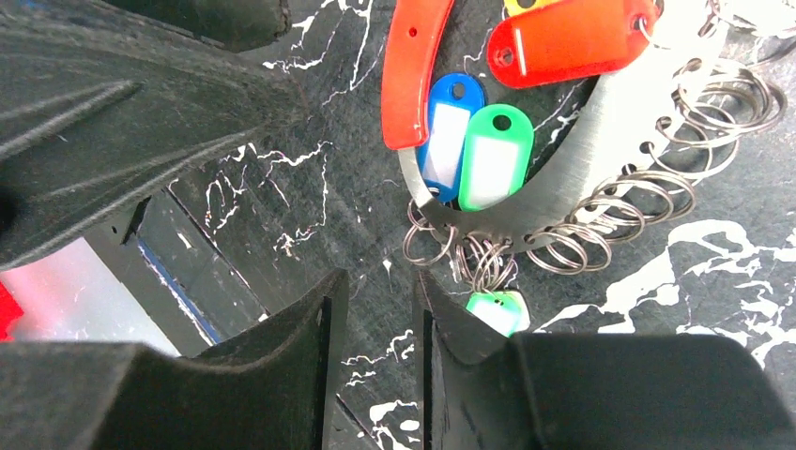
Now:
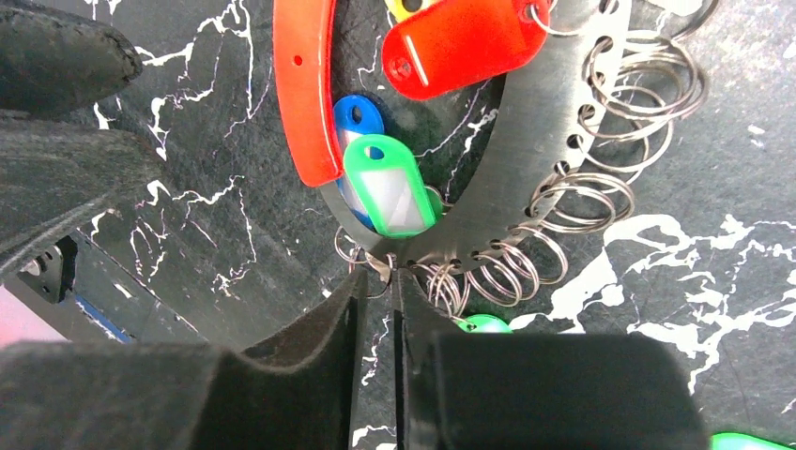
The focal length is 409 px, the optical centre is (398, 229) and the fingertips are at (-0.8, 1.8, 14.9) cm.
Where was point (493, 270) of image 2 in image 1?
[542, 254]
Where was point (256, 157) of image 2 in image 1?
[348, 126]
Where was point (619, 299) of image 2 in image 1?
[673, 299]
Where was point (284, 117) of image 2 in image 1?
[385, 87]
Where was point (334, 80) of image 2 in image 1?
[439, 63]
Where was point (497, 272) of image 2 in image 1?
[547, 256]
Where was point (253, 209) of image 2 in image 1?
[334, 174]
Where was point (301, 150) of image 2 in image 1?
[393, 115]
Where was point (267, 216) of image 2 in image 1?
[346, 182]
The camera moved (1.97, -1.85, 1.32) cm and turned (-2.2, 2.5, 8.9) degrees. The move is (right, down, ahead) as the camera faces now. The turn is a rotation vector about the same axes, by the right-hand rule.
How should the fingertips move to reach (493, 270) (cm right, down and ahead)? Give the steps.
Match in image 1: (542, 254)
Lens distortion: small
Corrected for the turn = (542, 254) rotated by (2.2, -2.5, -8.9) degrees = (523, 217)
Parallax in y = 217 − 270 = -53 px
Pixels from centre = 217 − 229 = -12 px
Depth = (focal length × move down − pixels from centre × move ahead) / parallax = (409 × (-1.85) − (-12) × 1.32) / (-53) = (-756.65 − (-15.84)) / (-53) = -740.81 / (-53) = 14.0 cm
Right of the camera = (x − centre x) × depth / focal length = (493 − 398) × 14.0 / 409 = 3.3 cm
Down from the camera = (y − centre y) × depth / focal length = (270 − 229) × 14.0 / 409 = 1.4 cm
Offset = (right, down, depth) − fingertips = (3.3, 1.4, 14.0) − (-0.8, 1.8, 14.9) = (4.1, -0.4, -0.9) cm
Is that point where the fingertips would close? maybe
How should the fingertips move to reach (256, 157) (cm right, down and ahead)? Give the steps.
Match in image 1: (348, 126)
Lens distortion: small
Corrected for the turn = (348, 126) rotated by (2.2, -2.5, -8.9) degrees = (312, 119)
Parallax in x = 312 − 256 = 56 px
Pixels from centre = 312 − 398 = -86 px
Depth = (focal length × move right − pixels from centre × move ahead) / parallax = (409 × 1.97 − (-86) × 1.32) / 56 = (805.73 − (-113.52)) / 56 = 919.25 / 56 = 16.4 cm
Right of the camera = (x − centre x) × depth / focal length = (256 − 398) × 16.4 / 409 = -5.7 cm
Down from the camera = (y − centre y) × depth / focal length = (157 − 229) × 16.4 / 409 = -2.9 cm
Offset = (right, down, depth) − fingertips = (-5.7, -2.9, 16.4) − (-0.8, 1.8, 14.9) = (-4.9, -4.7, 1.5) cm
Is that point where the fingertips would close? no
